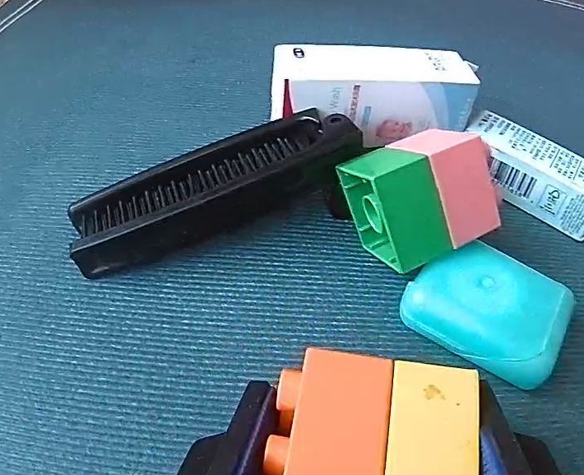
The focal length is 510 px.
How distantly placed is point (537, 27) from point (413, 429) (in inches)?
14.92

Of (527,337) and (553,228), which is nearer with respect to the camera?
(527,337)

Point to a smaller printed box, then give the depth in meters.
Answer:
(549,176), 0.173 meters

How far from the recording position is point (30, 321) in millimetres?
146

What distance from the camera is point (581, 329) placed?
0.149 metres

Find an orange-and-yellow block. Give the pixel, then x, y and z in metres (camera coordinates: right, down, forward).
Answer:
(385,440), at (0.017, 0.039, 0.091)

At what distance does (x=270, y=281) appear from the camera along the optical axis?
0.527 feet

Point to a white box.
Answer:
(373, 90)

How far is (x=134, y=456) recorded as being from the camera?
118 mm

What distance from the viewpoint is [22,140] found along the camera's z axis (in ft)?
0.700

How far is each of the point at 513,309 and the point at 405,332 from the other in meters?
0.034

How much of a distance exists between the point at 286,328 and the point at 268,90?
140 millimetres

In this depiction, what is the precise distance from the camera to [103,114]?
0.227 m

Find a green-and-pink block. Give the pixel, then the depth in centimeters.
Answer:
(418,201), 14.0 centimeters

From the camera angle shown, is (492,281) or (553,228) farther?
(553,228)

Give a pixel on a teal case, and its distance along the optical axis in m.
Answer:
[488, 312], 0.135 m

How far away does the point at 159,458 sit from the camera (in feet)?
0.389

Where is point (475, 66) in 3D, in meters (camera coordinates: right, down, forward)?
(0.109, -0.106, 0.281)

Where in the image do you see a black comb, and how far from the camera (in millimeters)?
(208, 193), 151 millimeters

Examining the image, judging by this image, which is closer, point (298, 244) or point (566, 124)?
point (298, 244)

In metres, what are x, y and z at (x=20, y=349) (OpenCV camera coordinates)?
(-0.085, 0.033, 0.138)

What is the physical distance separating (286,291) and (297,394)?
0.190ft

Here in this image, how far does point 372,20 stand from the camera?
0.322 m
